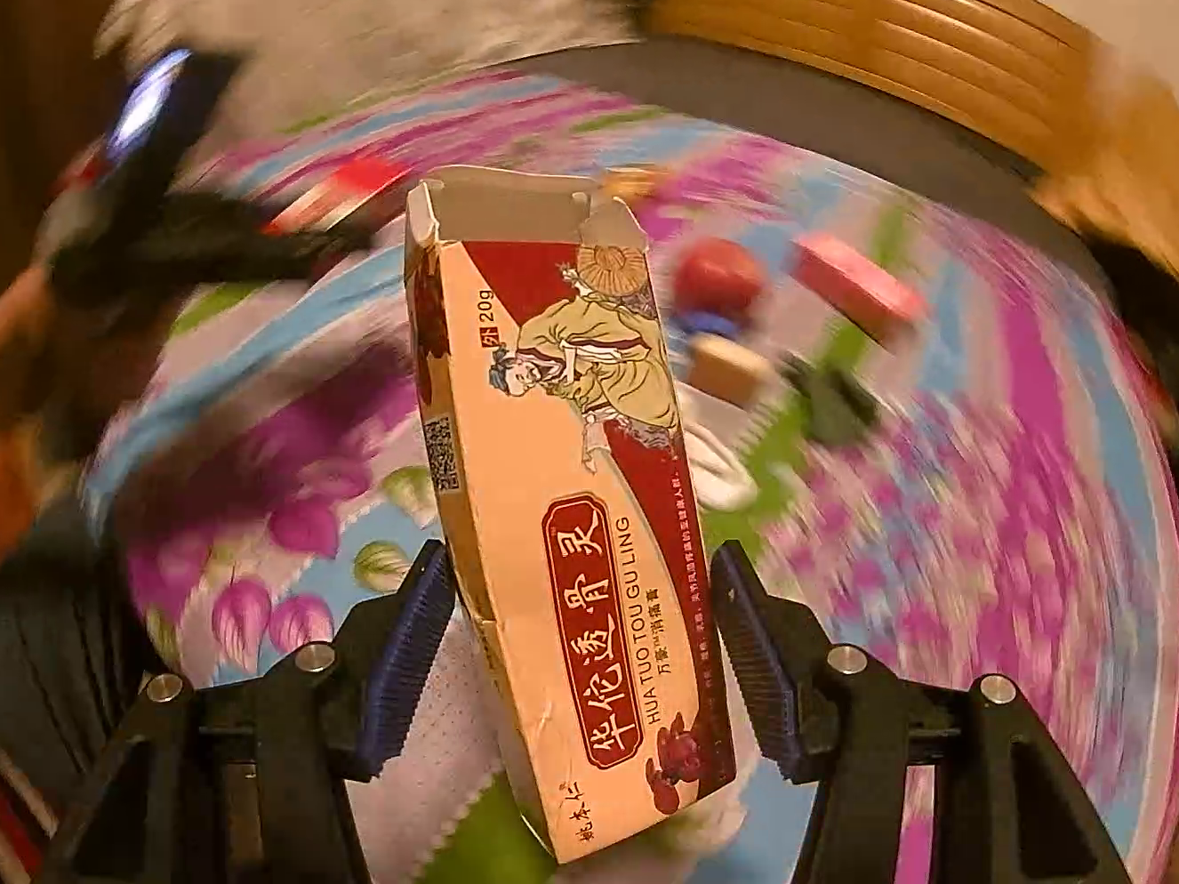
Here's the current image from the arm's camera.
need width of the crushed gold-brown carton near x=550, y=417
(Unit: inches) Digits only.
2.2
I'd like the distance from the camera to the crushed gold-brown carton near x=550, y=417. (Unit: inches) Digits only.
4.4
